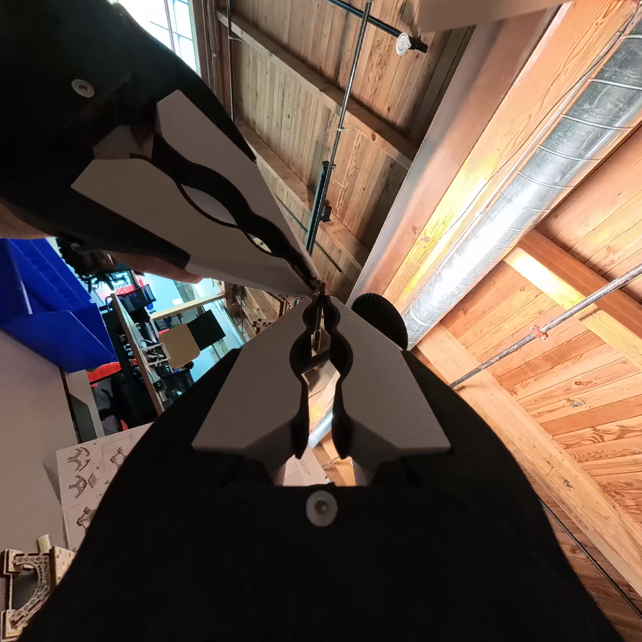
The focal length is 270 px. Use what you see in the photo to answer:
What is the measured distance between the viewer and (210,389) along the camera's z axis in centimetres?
7.8

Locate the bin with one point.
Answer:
(45, 305)

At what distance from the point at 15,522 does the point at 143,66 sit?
0.522m

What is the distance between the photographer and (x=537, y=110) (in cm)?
135.3

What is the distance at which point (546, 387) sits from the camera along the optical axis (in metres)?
2.338

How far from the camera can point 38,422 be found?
0.473m

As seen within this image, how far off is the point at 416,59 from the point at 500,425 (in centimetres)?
320.6

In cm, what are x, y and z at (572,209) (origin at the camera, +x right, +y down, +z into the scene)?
(167.2, -73.8, 178.8)

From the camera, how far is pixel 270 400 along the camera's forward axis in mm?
75

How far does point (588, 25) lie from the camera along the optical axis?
1140 millimetres

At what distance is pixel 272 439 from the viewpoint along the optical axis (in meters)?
0.067

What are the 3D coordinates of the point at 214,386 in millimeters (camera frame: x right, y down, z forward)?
(-31, 19, 79)

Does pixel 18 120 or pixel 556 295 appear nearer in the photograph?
pixel 18 120

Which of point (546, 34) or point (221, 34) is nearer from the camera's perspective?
point (546, 34)

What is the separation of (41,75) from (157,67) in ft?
0.132

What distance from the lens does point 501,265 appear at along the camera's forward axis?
2.244 m

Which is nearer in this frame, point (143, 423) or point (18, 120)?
point (18, 120)

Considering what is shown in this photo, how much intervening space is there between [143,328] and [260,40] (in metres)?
4.317
